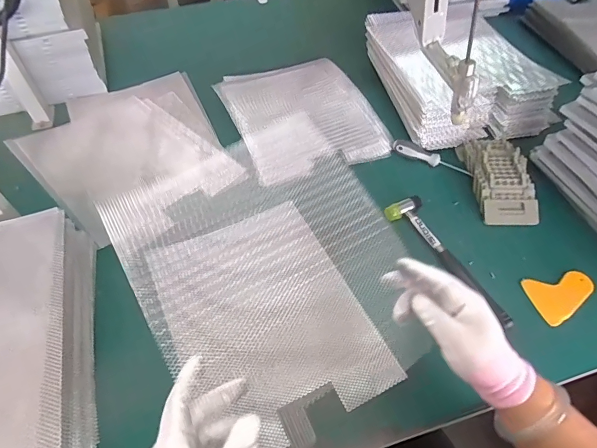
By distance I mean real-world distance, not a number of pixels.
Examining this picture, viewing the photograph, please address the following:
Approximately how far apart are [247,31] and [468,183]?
0.800 metres

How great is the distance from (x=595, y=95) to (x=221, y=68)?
0.923m

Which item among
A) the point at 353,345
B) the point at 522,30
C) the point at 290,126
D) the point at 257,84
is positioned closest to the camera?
the point at 353,345

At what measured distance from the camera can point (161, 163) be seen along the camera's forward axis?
72.4 centimetres

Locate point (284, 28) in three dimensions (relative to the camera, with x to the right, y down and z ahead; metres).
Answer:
(-0.042, -0.575, 1.146)

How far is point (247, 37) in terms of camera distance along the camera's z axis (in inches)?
44.71

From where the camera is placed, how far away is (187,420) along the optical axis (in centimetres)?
31.0

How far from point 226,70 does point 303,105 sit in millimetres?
465

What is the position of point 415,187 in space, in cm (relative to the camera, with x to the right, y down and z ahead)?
(20.5, -6.4, 68.0)

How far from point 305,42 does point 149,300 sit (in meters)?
1.043

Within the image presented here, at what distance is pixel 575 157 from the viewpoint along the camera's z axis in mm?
609

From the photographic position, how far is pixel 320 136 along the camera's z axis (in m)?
0.736

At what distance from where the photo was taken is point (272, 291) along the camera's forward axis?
448mm

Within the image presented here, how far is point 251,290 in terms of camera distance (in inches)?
17.32

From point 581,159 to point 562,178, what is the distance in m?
0.044

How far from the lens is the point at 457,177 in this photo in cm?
68.9

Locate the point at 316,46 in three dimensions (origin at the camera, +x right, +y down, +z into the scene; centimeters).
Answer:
(5.4, -53.3, 117.0)

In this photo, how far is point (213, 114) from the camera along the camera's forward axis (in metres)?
0.792

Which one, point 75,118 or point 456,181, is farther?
point 75,118

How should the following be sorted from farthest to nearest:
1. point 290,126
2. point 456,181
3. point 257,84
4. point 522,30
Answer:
point 522,30
point 257,84
point 290,126
point 456,181

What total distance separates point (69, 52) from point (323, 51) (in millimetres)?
690

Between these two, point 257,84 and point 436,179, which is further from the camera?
point 257,84

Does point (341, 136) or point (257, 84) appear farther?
point (257, 84)
